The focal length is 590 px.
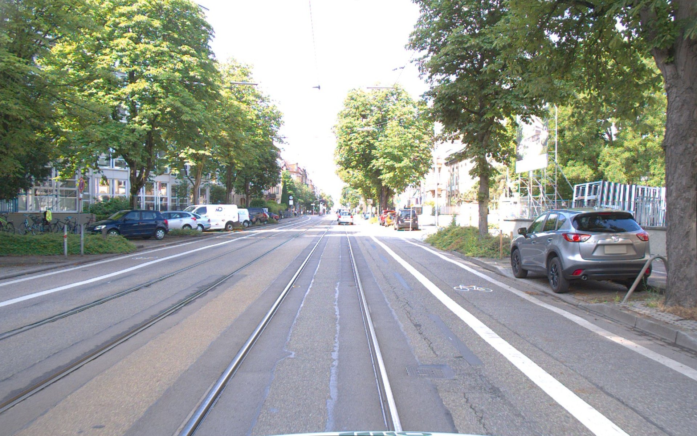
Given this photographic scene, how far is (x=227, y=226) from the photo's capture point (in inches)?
1765

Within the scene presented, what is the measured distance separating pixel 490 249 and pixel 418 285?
350 inches

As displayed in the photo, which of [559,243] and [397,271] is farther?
[397,271]

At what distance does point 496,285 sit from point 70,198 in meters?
35.2

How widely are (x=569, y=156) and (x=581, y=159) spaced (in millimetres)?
1320

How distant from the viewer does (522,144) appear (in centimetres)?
3187

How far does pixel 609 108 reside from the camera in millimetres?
12339

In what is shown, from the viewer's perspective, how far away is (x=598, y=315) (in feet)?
32.5

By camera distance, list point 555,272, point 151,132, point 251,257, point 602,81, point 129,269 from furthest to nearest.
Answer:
point 151,132 → point 251,257 → point 129,269 → point 602,81 → point 555,272

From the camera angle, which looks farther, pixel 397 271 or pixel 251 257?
pixel 251 257

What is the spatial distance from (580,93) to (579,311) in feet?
19.0

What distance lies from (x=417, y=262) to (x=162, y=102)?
18064 mm

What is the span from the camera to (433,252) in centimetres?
2416

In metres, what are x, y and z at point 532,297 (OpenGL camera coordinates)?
(3.62, -1.61, -11.88)

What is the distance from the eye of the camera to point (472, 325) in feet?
27.9

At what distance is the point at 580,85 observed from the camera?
1378 cm

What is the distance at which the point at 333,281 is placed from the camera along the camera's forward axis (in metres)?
13.5

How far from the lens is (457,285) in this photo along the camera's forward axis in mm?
13385

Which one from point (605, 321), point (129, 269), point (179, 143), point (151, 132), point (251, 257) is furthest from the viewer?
point (179, 143)

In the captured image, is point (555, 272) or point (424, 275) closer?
point (555, 272)

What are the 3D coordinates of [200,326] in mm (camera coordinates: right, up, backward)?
(-2125, -1474, -8101)

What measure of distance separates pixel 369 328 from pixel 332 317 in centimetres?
90

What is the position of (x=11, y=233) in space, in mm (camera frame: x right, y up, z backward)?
(-11863, -632, -20315)
